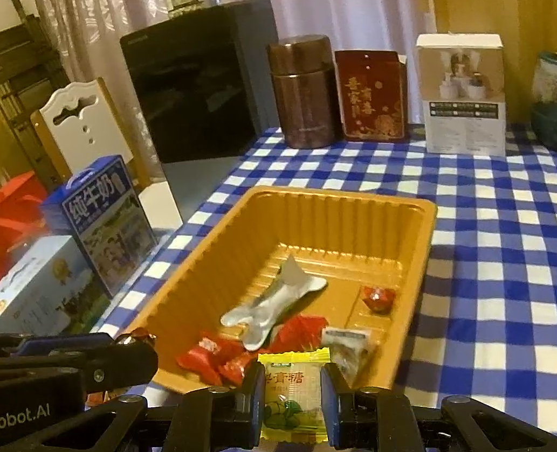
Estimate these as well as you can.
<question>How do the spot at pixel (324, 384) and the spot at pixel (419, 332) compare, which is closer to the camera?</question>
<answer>The spot at pixel (324, 384) is closest.</answer>
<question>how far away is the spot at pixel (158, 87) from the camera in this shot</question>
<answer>0.957 metres.</answer>
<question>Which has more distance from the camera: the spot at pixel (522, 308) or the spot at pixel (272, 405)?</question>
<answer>The spot at pixel (522, 308) is deeper.</answer>
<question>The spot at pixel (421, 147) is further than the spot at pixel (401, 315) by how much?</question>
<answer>Close to 0.377 metres.</answer>
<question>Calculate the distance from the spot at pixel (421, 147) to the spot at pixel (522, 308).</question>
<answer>About 0.390 metres apart.</answer>
